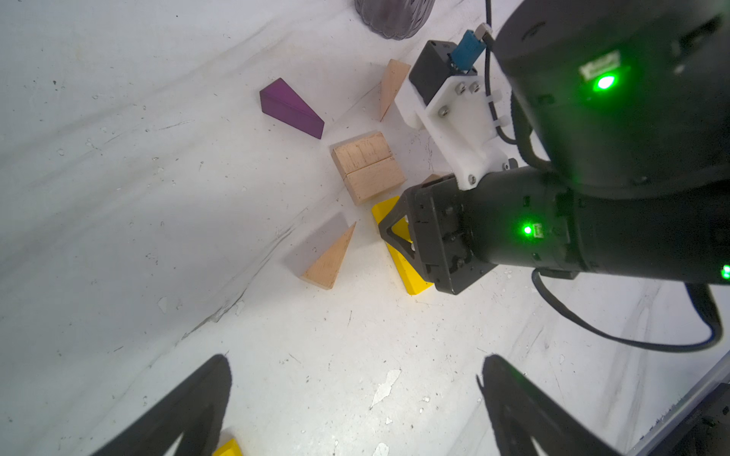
The off-center distance of the rectangular block @ (x=378, y=178) from the gripper centerline is 0.02 m right.
The up/down offset of the rectangular block @ (x=378, y=178) from the tool axis, in the gripper's own frame, is 0.01 m up.
Ignoring sideways offset, the rectangular block @ (x=378, y=178) is ahead of the fingertips along the approach axis by 0.19 m.
